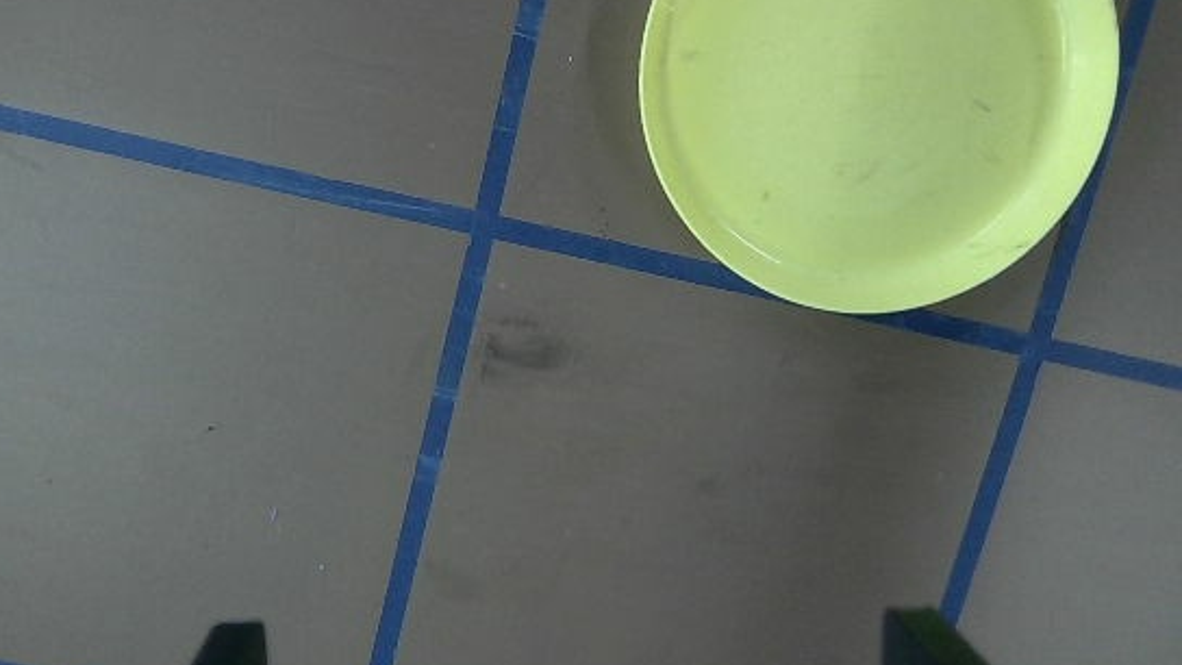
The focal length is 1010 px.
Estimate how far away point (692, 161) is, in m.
0.402
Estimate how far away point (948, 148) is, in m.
0.405
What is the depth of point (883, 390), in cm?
42.5
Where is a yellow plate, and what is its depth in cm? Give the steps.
Position in the image: (878, 68)
Opposite edges: (639, 68), (1117, 68)
Size in pixels = 1117 − 639 = 478 px
Real size ≈ 18.5 cm
Distance = focal length × real size ÷ size in pixels = 1010 × 18.5 ÷ 478 = 39.1 cm
